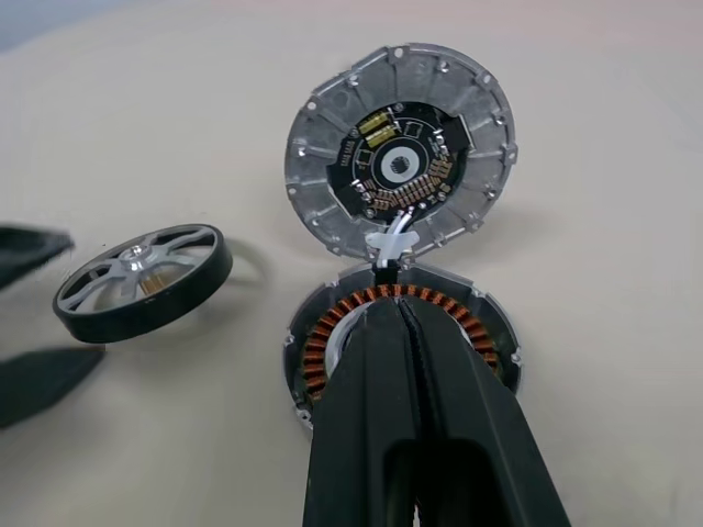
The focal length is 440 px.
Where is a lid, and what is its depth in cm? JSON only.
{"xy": [406, 134], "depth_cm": 16.6}
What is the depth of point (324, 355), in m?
0.166
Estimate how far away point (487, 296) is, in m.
0.180
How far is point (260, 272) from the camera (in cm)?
23.5
